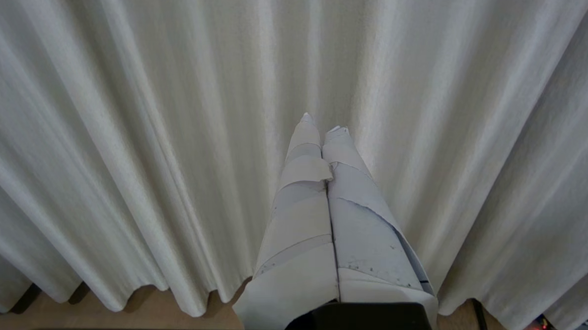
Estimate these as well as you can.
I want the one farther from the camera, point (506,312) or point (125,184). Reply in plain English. That would be point (506,312).
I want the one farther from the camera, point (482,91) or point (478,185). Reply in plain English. That would be point (478,185).
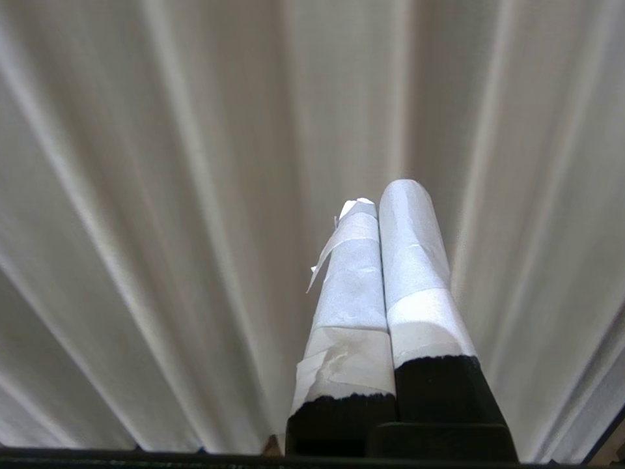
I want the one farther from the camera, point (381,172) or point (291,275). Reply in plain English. That would be point (291,275).
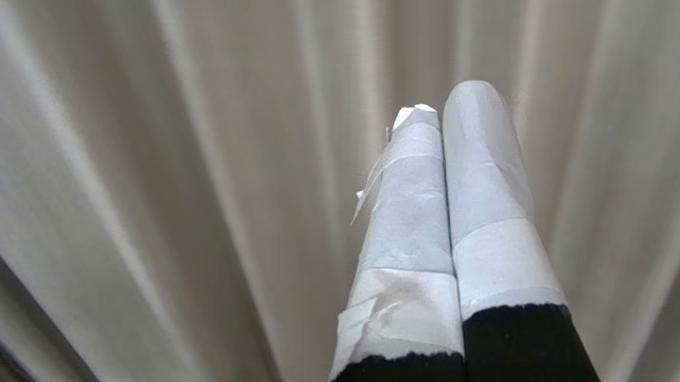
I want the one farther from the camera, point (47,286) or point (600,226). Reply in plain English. That would be point (47,286).
